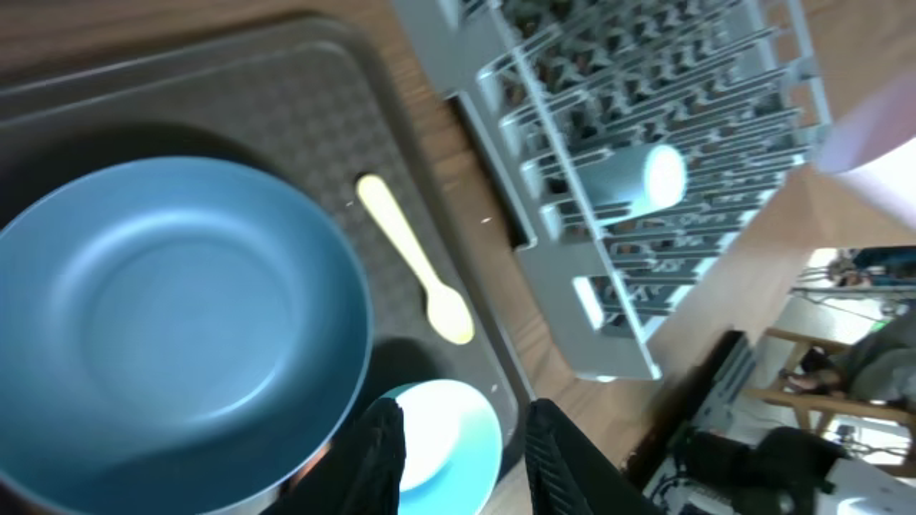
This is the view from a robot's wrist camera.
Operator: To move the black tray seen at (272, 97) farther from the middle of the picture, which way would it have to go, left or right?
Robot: Left.
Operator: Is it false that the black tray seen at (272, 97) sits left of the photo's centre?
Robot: No.
